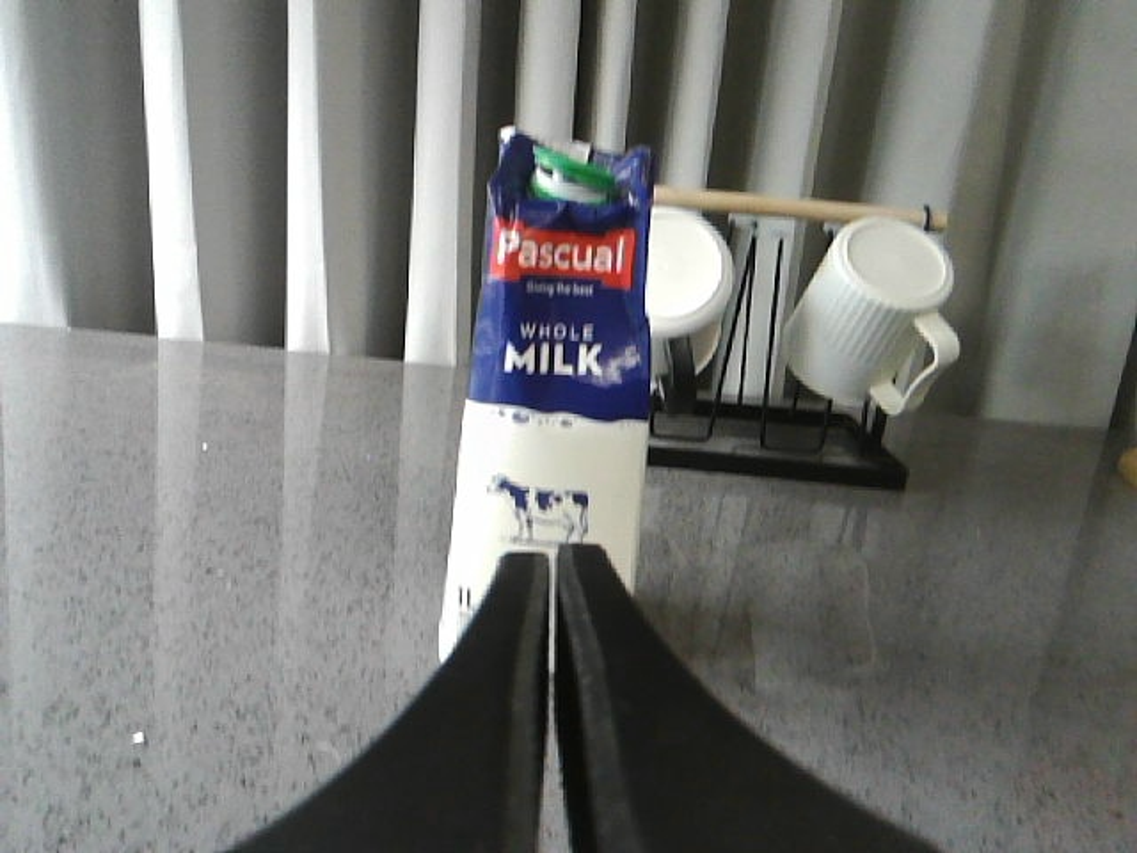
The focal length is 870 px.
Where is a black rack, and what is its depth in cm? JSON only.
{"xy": [780, 446], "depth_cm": 62.7}
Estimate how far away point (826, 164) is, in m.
0.753
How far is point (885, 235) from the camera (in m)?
0.548
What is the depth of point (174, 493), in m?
0.477
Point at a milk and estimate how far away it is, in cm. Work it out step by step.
Pixel: (546, 446)
Edges: (470, 393), (648, 413)
Span in the image = √((648 - 470)² + (413 - 393)²) = 179 px
True span ≈ 6.4 cm
Distance = focal length · true span / span in the image = 870 · 6.4 / 179 = 31.1 cm
